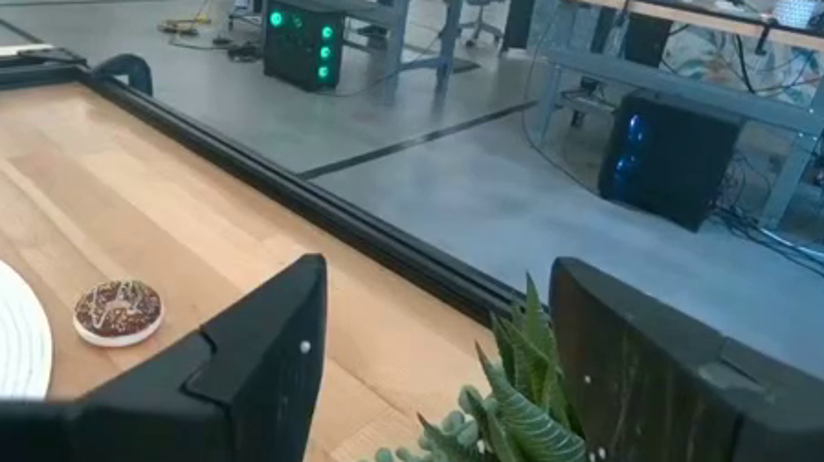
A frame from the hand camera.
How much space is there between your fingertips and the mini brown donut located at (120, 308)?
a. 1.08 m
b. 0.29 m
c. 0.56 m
b.
